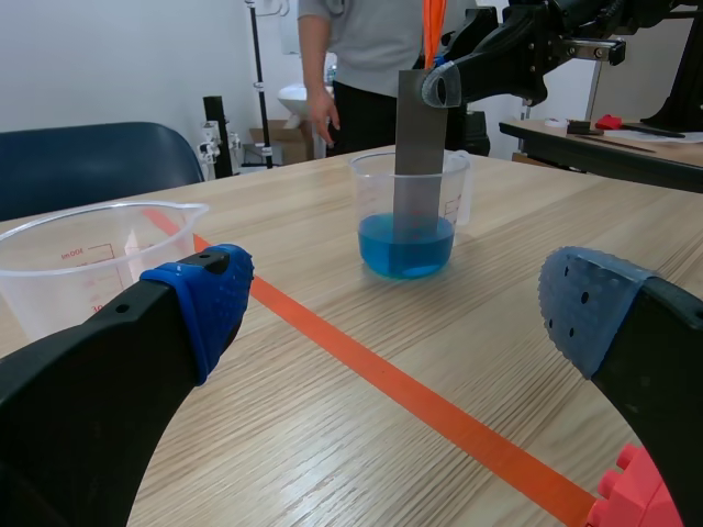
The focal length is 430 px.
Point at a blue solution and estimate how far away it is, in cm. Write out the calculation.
Location: (415, 255)
Edges: (359, 242), (450, 250)
Size in the image = sqrt((450 - 359)^2 + (250 - 242)^2) = 91 px
Real size: about 7.3 cm
Depth = focal length * real size / size in the image = 430 * 7.3 / 91 = 34.5 cm
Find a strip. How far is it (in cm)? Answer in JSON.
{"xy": [560, 496], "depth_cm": 17.2}
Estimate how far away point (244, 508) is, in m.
0.169
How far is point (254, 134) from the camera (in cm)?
237.2
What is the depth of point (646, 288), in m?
0.079
